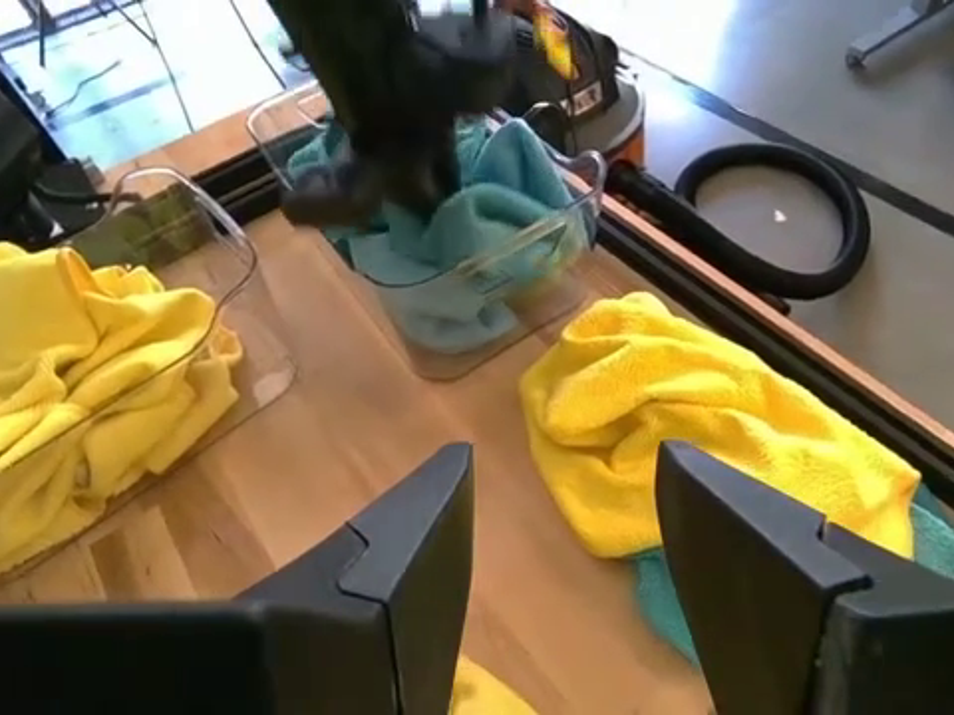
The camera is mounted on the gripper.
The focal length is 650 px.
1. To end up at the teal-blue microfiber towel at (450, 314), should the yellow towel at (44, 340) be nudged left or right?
Right.
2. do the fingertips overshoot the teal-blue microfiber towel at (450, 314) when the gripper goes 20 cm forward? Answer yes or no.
No.
